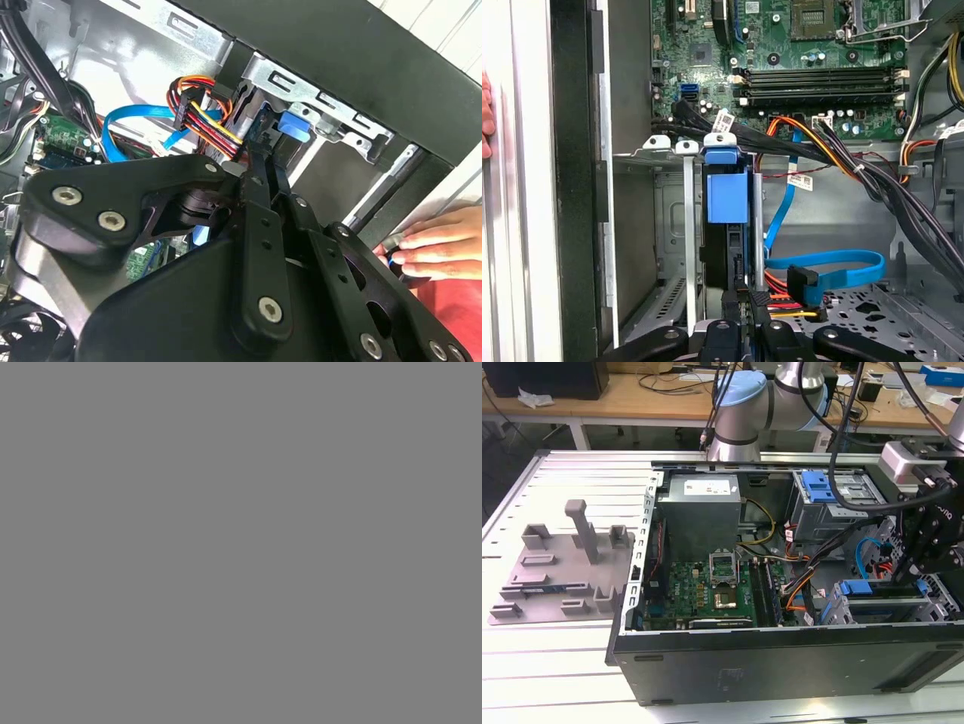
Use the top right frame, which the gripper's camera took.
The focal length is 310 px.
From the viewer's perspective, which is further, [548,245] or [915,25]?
[548,245]

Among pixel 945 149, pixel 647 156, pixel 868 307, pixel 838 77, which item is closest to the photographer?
pixel 647 156

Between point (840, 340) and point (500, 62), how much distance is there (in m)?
0.417

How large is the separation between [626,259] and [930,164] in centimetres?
25.1

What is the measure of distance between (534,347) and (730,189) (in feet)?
1.099

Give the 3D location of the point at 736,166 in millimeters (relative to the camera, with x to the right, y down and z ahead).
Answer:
(7, -8, 170)

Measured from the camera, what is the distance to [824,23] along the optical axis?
11.71 inches

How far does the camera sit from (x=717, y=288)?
0.171 metres

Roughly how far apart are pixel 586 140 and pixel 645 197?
0.143 m

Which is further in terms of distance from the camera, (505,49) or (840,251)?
(505,49)

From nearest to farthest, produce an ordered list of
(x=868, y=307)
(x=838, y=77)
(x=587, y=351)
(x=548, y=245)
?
(x=587, y=351) < (x=868, y=307) < (x=838, y=77) < (x=548, y=245)

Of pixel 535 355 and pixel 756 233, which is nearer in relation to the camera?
pixel 756 233

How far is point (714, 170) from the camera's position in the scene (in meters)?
0.168

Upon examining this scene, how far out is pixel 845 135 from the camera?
0.983 ft

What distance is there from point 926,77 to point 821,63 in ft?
0.316

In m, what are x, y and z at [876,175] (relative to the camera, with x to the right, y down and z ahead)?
(0.121, -0.004, 0.242)

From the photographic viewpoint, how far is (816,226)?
0.320 metres

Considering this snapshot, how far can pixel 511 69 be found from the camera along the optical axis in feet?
1.123

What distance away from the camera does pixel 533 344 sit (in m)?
0.343

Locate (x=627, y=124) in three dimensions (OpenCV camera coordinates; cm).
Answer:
(-6.9, -4.1, 22.5)

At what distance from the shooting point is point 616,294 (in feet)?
0.530

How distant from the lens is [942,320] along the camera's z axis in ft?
0.791

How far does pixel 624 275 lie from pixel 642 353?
129mm
